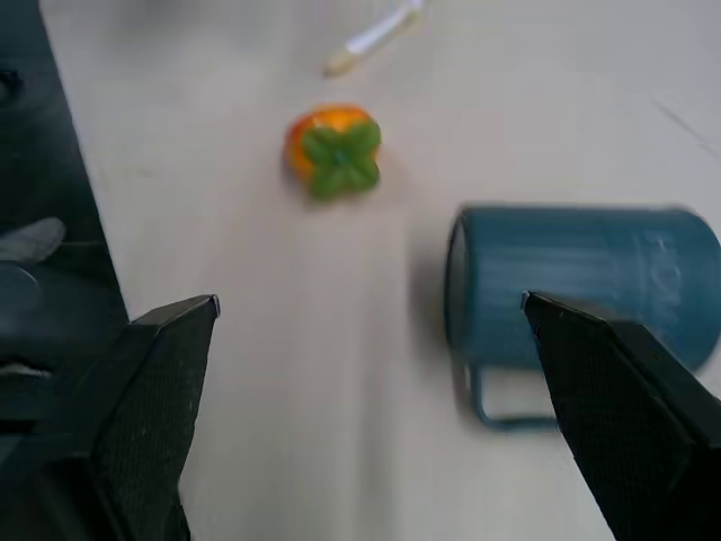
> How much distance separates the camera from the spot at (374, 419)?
approximately 0.207 m
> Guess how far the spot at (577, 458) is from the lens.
approximately 0.078 m
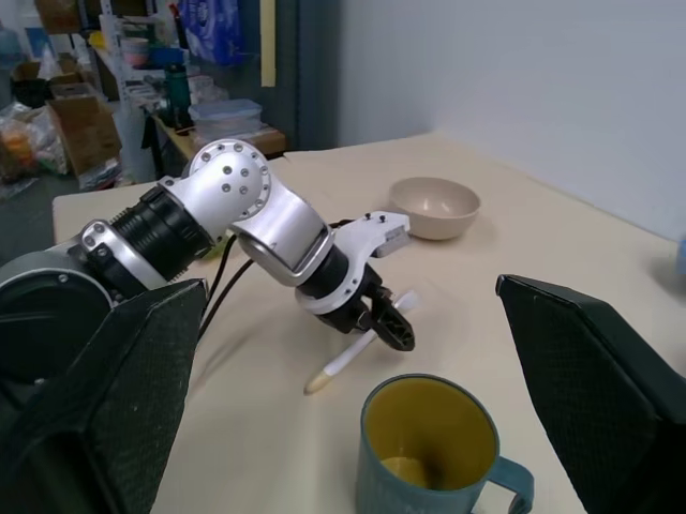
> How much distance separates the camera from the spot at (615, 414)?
approximately 0.063 m
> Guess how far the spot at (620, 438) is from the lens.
approximately 0.062 m
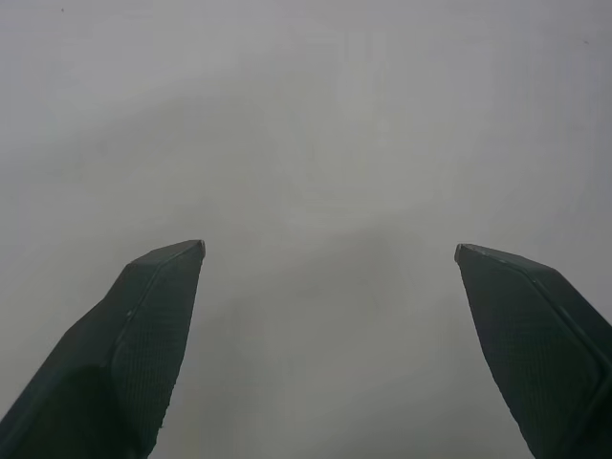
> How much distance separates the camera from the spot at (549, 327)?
approximately 0.065 m
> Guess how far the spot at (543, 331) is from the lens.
approximately 0.066 m
